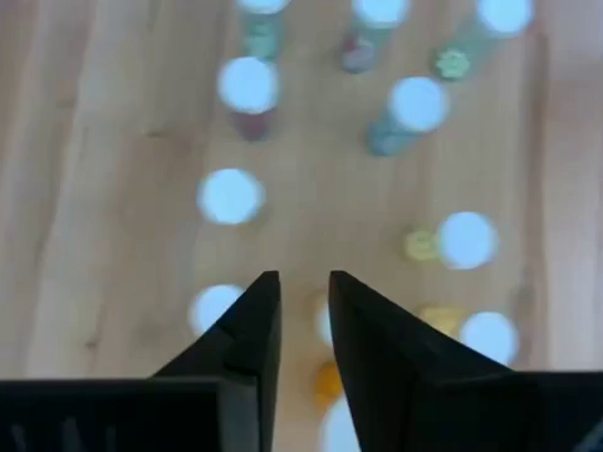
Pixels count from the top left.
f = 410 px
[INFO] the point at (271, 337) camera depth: 3 inches
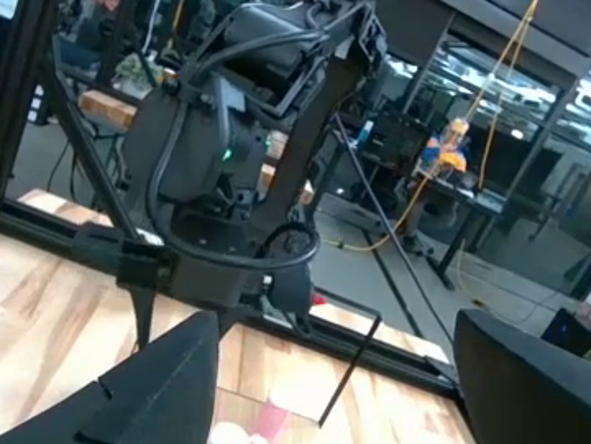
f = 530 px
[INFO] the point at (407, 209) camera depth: 174 inches
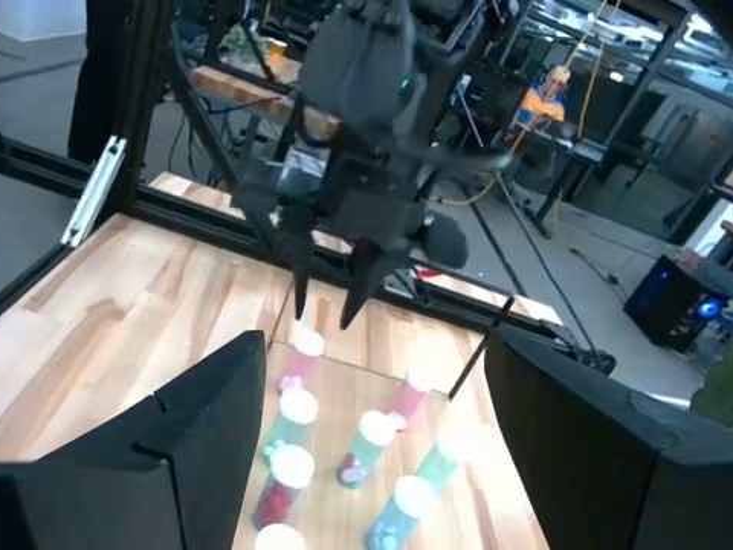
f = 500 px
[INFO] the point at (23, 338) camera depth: 17 inches
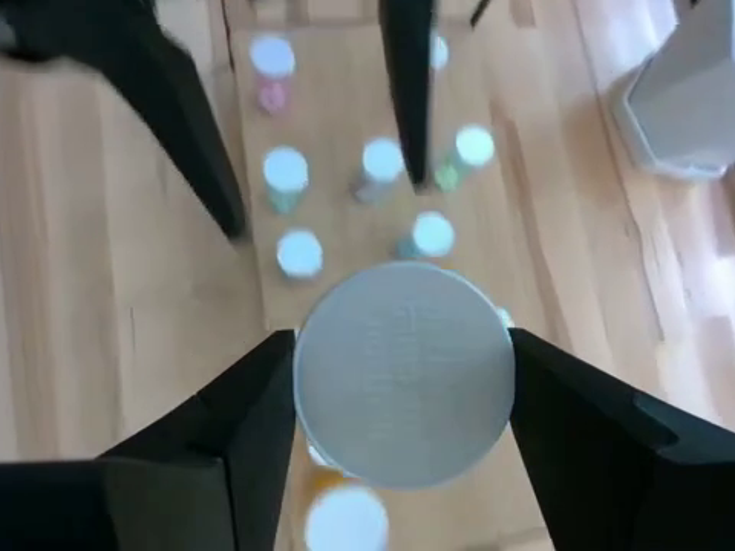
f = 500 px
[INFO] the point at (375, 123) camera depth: 15 inches
